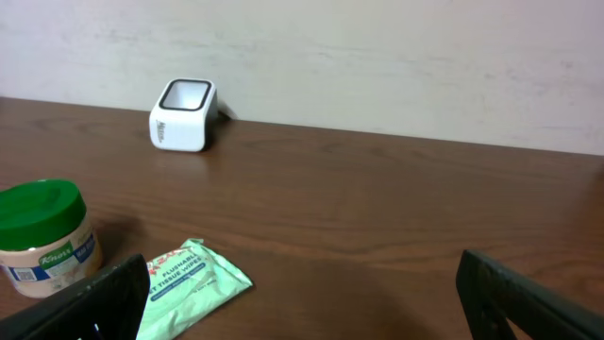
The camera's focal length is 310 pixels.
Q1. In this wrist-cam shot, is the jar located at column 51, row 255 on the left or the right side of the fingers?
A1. left

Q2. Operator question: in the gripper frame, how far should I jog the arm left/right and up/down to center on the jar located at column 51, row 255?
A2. 19 cm to the left; 9 cm down

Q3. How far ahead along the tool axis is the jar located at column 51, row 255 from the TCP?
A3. roughly 11 cm

